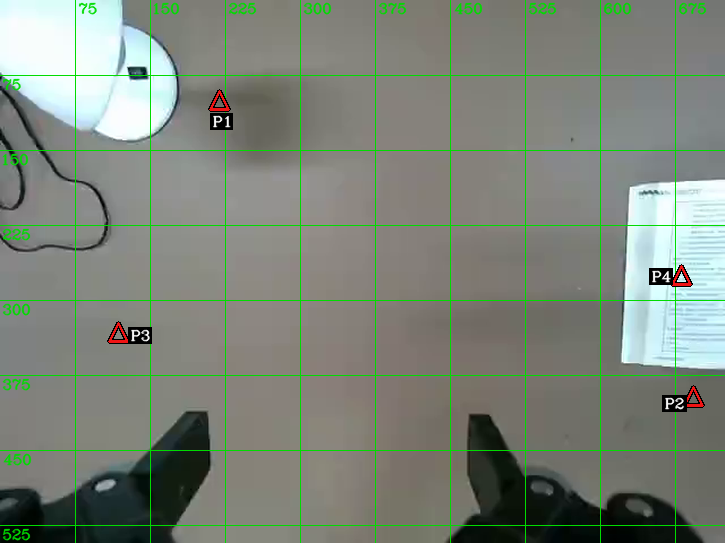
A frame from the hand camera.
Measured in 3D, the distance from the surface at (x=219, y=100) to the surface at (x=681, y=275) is 63.5 cm.
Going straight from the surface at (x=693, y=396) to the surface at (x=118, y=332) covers 81.1 cm.
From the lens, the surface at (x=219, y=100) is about 56.6 cm away.
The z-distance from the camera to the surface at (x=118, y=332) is 62.3 cm.
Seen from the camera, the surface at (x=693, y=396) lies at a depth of 60.2 cm.
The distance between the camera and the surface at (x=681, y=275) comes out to 55.7 cm.
